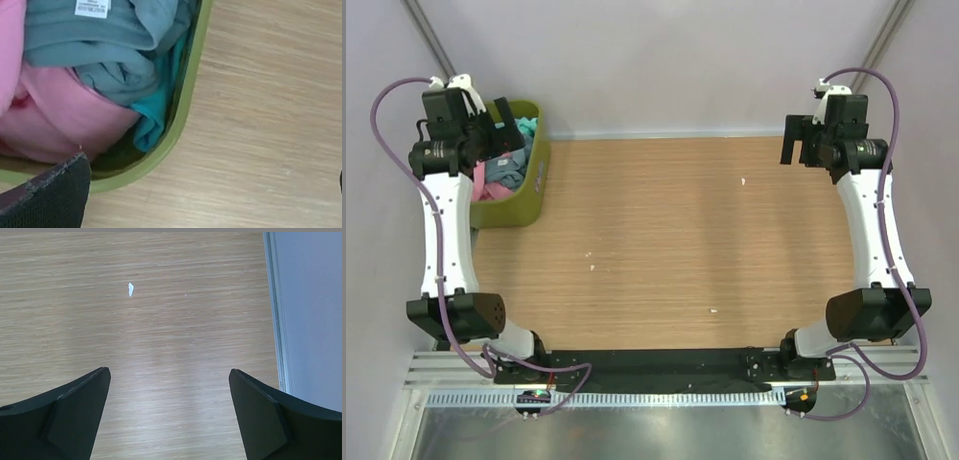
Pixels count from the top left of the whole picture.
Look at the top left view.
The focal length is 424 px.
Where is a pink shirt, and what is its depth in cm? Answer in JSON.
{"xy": [1, 34], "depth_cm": 30.5}
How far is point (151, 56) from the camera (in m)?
0.366
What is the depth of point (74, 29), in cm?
32.2
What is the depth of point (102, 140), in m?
0.383
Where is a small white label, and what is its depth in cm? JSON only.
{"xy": [93, 4], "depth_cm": 32.3}
